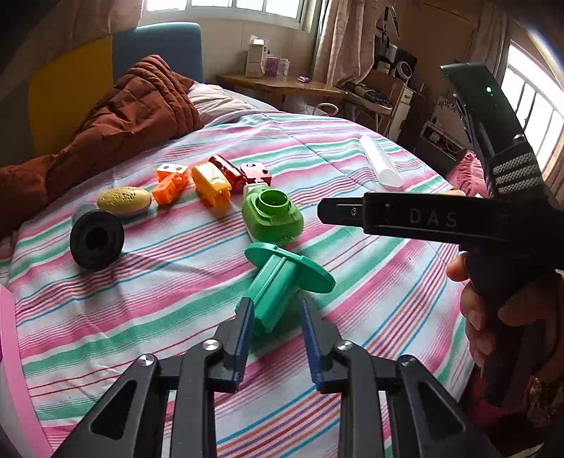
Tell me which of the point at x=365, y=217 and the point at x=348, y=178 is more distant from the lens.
The point at x=348, y=178.
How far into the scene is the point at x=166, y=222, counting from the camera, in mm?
About 209 millimetres.
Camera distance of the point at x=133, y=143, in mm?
About 270 millimetres.
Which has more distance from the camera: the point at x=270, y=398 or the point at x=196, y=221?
The point at x=196, y=221.
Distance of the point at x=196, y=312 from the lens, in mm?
About 154 millimetres.
